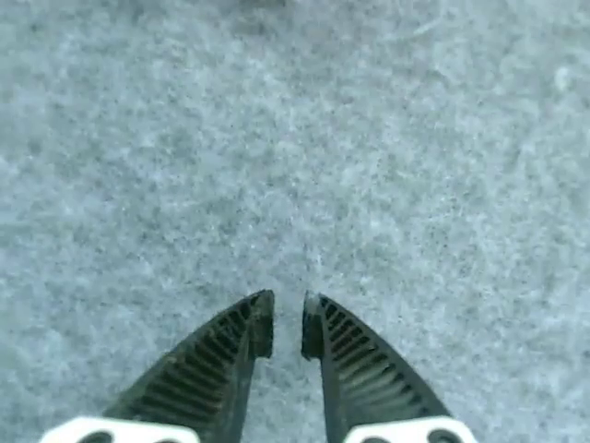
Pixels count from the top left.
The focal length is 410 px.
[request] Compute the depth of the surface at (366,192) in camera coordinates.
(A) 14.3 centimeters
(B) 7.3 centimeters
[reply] (A)
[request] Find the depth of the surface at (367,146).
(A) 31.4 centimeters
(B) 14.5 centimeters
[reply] (B)
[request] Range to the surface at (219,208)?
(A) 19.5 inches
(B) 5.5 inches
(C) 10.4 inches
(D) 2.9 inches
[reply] (B)
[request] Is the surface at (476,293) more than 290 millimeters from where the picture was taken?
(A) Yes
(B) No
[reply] (B)
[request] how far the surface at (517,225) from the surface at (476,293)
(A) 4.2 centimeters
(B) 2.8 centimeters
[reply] (B)
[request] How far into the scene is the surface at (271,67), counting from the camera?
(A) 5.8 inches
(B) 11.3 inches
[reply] (A)
